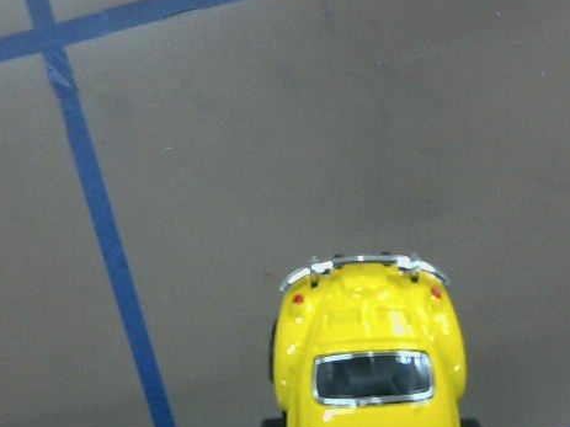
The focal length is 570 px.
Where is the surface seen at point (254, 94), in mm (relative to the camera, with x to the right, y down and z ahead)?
(-13, -52, 258)

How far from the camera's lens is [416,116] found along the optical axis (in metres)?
0.254

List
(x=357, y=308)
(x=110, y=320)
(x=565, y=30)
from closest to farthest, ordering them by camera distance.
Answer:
(x=357, y=308)
(x=565, y=30)
(x=110, y=320)

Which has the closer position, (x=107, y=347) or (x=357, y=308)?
(x=357, y=308)

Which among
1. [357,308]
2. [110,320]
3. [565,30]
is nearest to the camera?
[357,308]

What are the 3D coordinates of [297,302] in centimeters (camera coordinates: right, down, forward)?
(0.3, 2.3, 14.5)

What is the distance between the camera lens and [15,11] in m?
0.261

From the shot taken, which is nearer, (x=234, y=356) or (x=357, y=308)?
(x=357, y=308)

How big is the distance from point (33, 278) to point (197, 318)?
7.7 cm

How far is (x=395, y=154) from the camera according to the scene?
0.256 m

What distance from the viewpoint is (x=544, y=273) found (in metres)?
0.256

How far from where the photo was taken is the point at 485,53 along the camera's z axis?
249 mm

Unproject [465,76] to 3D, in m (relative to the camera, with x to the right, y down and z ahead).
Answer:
(0.080, -0.060, 0.251)

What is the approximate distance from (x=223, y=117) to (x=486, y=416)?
187mm

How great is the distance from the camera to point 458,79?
251 mm

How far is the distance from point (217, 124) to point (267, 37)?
4.4 centimetres

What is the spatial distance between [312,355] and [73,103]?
0.605 ft

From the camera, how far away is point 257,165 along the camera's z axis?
260mm

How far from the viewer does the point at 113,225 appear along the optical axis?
267 millimetres

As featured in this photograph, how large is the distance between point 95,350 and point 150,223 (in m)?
0.067

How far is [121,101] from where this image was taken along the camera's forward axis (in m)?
0.262

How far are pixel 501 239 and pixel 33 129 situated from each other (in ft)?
0.709
